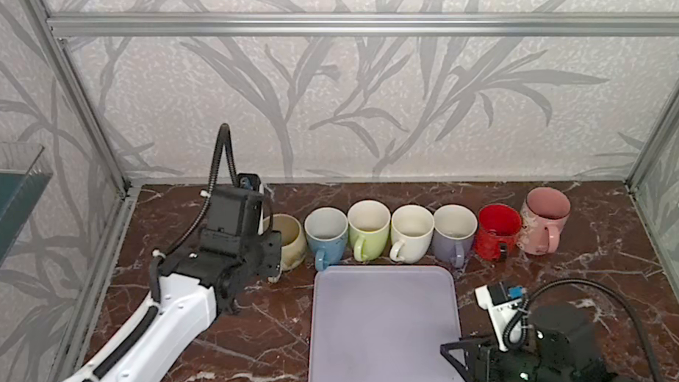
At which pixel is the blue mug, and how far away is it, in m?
(326, 228), 1.055 m
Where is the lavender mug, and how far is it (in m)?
(455, 225), 1.079 m
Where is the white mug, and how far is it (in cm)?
(411, 225), 107.6 cm
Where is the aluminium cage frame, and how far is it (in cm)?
(62, 26), 95.9 cm
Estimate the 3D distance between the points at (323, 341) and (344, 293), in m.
0.11
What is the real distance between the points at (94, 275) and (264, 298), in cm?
38.4
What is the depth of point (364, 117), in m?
1.16
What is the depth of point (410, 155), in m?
1.24
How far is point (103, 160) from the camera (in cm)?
115.3
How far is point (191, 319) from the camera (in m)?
0.56
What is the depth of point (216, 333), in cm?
99.5
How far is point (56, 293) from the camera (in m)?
1.03
